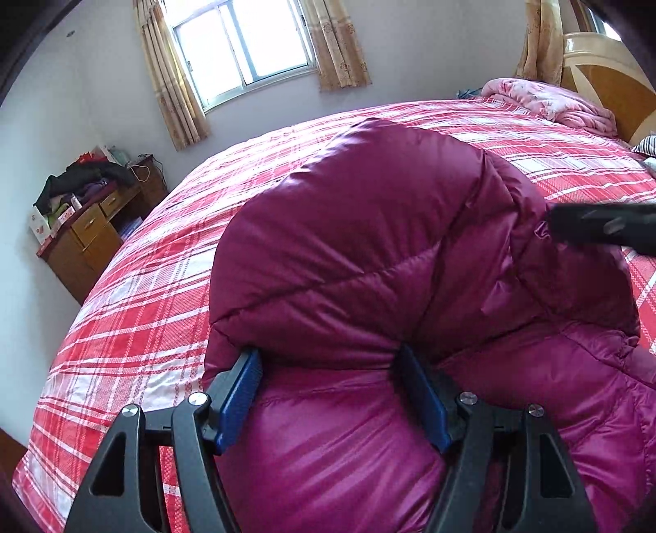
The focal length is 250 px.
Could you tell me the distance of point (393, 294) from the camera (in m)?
0.107

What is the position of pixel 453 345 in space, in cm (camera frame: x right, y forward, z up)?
(6.2, 11.3, -3.2)

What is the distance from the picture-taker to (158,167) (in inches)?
65.06

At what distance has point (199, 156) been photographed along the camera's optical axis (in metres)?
1.688

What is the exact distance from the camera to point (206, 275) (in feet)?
0.869

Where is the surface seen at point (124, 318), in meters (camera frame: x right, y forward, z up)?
(-0.274, 0.251, -0.049)

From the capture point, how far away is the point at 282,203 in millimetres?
109

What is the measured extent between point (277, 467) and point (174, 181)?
2373 millimetres

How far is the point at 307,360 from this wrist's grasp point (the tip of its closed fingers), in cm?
2.0

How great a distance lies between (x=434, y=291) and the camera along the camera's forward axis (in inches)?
4.32

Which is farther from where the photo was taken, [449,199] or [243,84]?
[243,84]

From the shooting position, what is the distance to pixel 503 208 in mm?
101

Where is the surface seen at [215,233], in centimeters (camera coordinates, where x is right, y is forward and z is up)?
(-16.8, 33.8, 7.2)

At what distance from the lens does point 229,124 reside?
5.157 feet

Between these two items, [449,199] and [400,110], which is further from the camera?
[400,110]

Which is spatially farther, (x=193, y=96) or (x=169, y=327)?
(x=193, y=96)

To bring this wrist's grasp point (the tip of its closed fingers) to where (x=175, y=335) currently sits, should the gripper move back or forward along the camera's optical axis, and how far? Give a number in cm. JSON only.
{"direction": "forward", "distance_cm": 7.4}

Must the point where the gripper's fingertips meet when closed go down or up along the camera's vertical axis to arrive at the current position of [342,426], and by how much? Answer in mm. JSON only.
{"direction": "down", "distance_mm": 26}

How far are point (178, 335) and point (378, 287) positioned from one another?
7.75 inches

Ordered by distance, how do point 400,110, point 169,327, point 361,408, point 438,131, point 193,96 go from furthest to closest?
point 193,96, point 400,110, point 438,131, point 169,327, point 361,408

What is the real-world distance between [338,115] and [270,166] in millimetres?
612

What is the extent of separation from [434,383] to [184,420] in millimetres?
90

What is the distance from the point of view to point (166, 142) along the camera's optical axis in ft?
5.022

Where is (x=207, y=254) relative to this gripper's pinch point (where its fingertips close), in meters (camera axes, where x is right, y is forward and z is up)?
(-0.160, 0.172, 0.071)

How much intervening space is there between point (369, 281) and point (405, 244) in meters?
0.023

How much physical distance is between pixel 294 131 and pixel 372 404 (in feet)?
3.205

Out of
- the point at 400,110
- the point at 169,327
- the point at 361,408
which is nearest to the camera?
the point at 361,408
